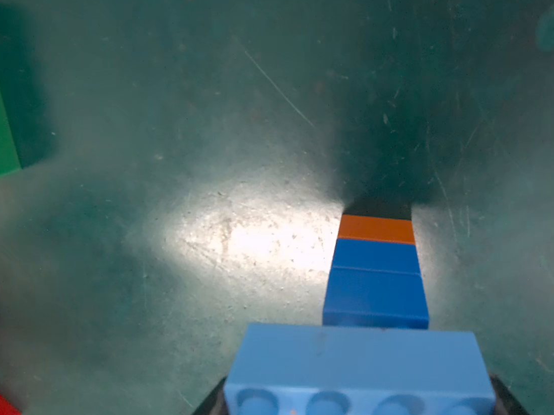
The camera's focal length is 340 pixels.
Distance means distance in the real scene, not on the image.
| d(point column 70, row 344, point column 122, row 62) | 15.8 centimeters |
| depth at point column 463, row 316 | 15.5 centimeters |
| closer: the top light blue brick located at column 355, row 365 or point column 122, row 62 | the top light blue brick located at column 355, row 365 |
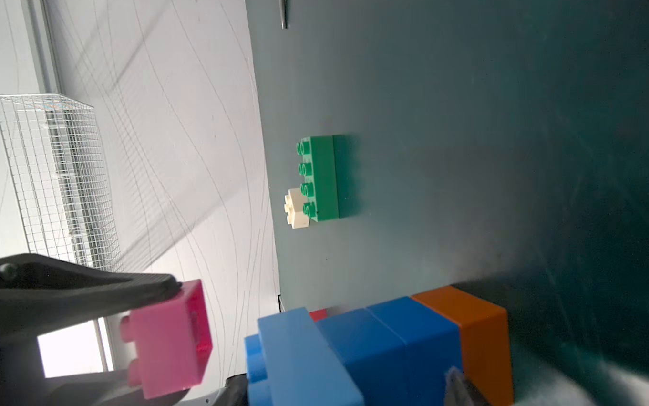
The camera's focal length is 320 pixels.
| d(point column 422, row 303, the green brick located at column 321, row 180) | 15.5 centimeters |
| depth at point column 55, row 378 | 15.4 centimeters |
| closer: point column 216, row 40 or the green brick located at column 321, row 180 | the green brick located at column 321, row 180 |
